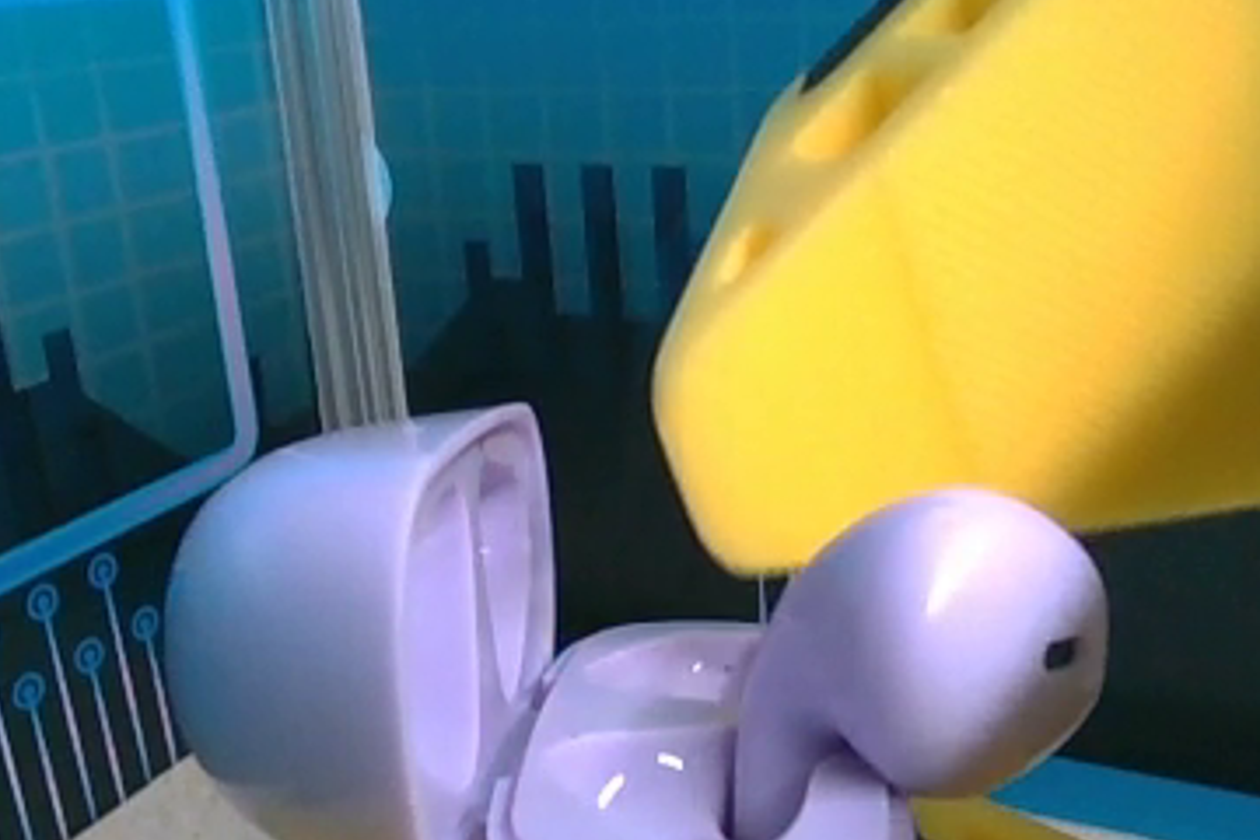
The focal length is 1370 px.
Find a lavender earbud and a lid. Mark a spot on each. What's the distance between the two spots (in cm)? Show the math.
Lavender earbud: pixel (936, 649), depth ≈ 6.2 cm
Lid: pixel (358, 589), depth ≈ 5.8 cm
Difference in the image plane ≈ 2.5 cm
Depth difference = 6.2 − 5.8 = 0.4 cm
Straight-line distance = √(difference in the image plane² + depth difference²) = √(2.5² + 0.4²) = 2.5 cm
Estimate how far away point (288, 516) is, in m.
0.062
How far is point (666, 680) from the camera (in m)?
0.077
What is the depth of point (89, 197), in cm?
66.3
